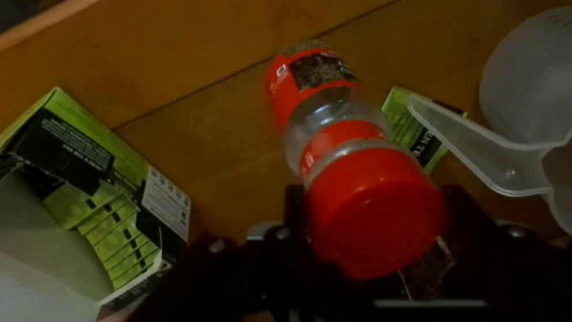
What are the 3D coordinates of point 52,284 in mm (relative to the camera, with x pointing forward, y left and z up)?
(292, 158, -84)

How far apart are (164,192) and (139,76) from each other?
3.63 inches

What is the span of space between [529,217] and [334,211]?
36.7 cm

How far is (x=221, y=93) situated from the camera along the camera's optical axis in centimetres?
32.0

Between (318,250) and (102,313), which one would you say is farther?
(102,313)

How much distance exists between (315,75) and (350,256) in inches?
3.45

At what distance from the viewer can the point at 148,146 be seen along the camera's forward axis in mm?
343

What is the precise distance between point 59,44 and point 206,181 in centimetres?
15.0

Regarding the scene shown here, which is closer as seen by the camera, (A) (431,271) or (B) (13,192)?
(B) (13,192)

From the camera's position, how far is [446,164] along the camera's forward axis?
0.374 metres

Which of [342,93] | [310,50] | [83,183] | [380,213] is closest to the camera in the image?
[380,213]

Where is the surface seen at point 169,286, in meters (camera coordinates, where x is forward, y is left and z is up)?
(0.101, 0.027, -0.030)

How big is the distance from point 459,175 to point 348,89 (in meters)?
0.241

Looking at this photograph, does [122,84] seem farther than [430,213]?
Yes

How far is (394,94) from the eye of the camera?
32.7cm

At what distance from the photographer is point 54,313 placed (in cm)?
28.3

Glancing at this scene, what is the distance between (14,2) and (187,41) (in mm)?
1098

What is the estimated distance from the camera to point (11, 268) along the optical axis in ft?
0.900

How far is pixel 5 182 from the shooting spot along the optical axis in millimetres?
297

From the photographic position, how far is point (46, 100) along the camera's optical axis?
11.31 inches

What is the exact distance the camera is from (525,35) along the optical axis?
289mm

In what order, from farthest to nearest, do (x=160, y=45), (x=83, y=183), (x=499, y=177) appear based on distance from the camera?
(x=160, y=45), (x=83, y=183), (x=499, y=177)

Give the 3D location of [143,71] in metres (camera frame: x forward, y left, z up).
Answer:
(0.306, 0.102, 0.064)
